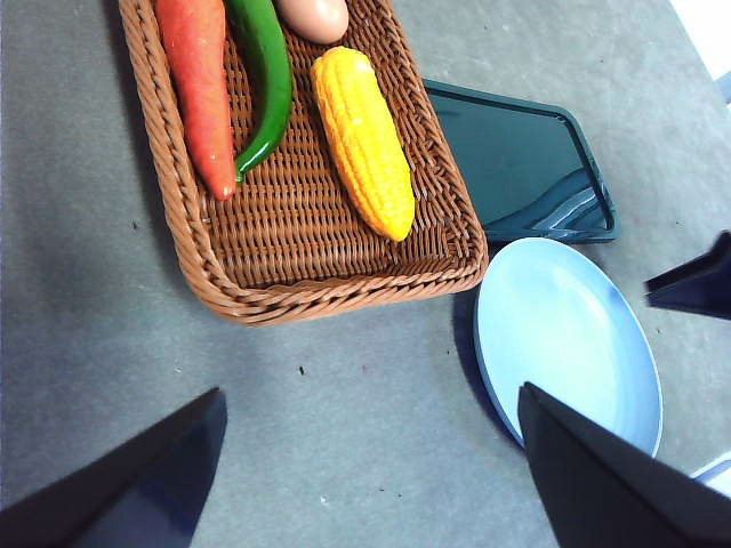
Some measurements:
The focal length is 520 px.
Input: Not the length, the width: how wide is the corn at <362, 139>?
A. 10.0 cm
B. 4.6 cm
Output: B. 4.6 cm
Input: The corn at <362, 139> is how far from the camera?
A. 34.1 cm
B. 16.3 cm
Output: A. 34.1 cm
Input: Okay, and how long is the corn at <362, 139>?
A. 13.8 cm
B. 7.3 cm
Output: A. 13.8 cm
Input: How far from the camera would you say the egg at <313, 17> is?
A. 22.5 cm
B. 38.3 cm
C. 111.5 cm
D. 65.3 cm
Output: B. 38.3 cm
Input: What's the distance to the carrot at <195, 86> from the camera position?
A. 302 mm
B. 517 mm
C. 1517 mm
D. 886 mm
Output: A. 302 mm
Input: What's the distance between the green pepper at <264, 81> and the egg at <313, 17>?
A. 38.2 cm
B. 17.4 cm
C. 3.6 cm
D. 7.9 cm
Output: D. 7.9 cm
